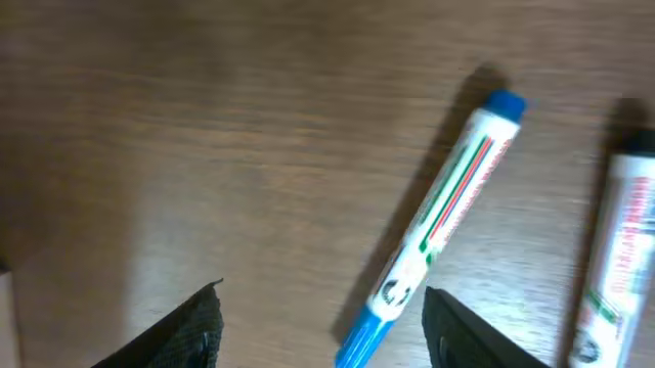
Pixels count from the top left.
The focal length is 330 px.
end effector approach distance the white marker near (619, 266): 27mm
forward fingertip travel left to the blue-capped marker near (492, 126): 43mm
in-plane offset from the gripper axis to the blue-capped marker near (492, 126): right by 59mm, up by 41mm
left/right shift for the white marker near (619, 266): right by 109mm
